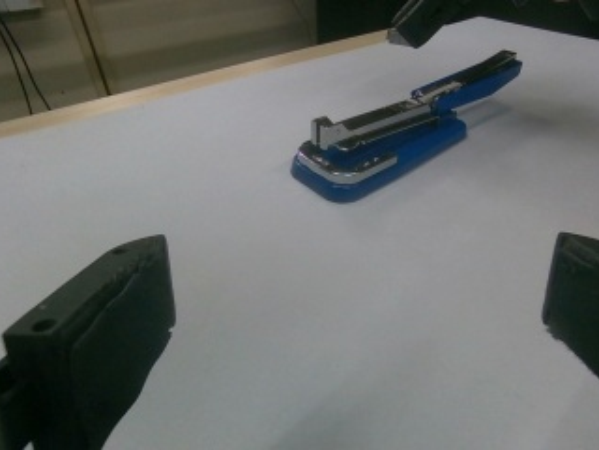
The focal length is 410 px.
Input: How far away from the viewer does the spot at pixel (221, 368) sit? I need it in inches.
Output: 6.4 inches
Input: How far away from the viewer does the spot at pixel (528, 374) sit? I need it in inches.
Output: 6.0 inches
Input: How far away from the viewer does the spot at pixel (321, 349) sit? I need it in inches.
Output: 6.5 inches
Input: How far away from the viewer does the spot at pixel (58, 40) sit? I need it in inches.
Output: 47.5 inches
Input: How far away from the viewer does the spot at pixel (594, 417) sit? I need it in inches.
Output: 5.5 inches
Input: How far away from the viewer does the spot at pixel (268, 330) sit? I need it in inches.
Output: 6.9 inches
